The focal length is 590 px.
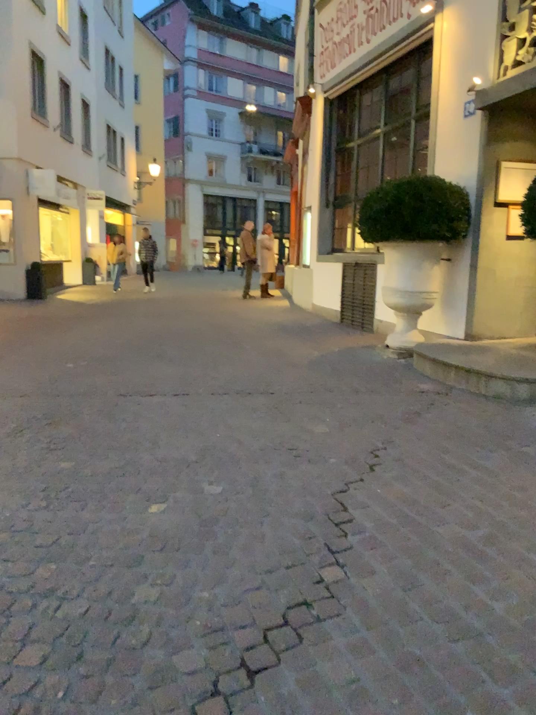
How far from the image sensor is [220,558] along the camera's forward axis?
7.92ft

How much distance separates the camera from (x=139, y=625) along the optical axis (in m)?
2.03

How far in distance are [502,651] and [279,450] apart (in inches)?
74.9

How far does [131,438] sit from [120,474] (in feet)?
1.92

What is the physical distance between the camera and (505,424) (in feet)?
12.4

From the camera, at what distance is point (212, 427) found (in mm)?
4008

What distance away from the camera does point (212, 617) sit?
2051 mm

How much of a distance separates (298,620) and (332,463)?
135 cm

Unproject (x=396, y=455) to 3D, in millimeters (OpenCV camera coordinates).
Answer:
(735, 599, 3369)

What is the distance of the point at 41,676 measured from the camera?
1815mm

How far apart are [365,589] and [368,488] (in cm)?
85

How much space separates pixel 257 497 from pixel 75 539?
86cm

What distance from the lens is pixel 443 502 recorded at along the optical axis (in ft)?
9.10

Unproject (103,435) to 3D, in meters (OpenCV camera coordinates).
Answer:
(-1.09, 0.57, 3.96)

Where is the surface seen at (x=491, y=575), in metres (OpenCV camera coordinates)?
(0.82, 0.83, 2.18)

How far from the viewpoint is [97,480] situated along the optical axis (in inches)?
128

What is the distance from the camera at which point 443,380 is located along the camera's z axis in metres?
4.79

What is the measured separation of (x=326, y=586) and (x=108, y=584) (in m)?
0.84
